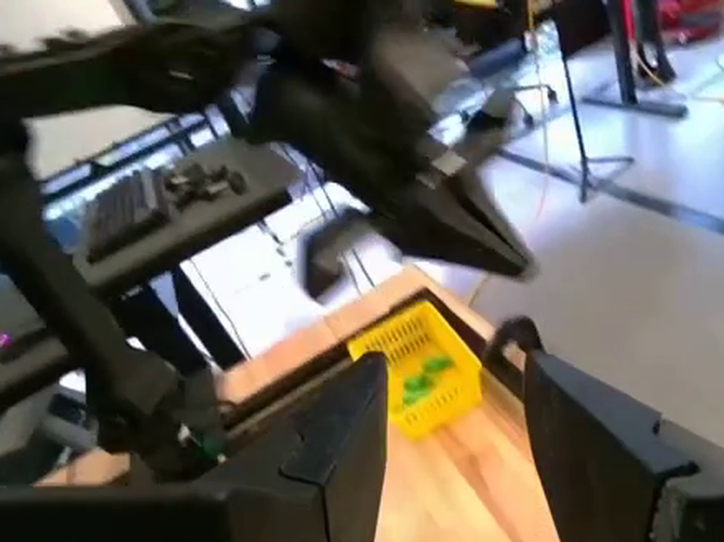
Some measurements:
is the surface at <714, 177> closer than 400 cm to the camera yes
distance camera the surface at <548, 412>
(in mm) The surface at <548, 412> sits about 87 mm away.
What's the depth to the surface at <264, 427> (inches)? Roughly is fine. The depth is 26 in.
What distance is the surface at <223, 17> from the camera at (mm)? Looks like 332 mm.
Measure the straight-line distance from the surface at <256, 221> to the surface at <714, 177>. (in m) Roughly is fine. Estimated: 2.03 m.
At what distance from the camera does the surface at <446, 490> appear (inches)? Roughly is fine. Depth: 20 in.
